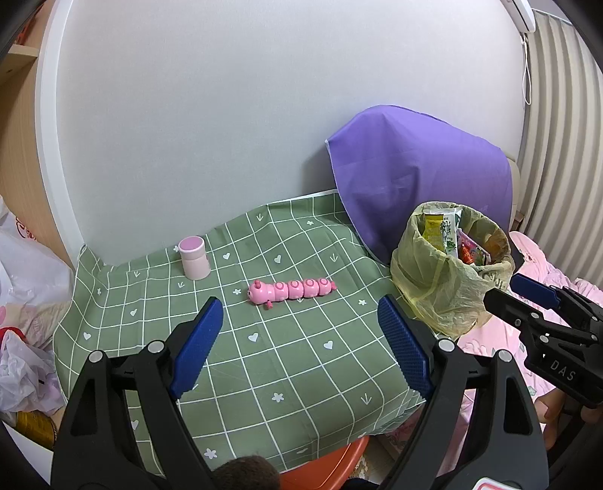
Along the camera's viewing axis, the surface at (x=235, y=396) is 224 millimeters out.
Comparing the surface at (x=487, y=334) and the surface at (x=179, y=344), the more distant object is the surface at (x=487, y=334).
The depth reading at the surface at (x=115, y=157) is 289 millimeters.
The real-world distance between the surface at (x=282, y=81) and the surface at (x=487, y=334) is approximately 623 millimeters.
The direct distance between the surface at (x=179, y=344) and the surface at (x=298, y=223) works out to 393 millimeters.
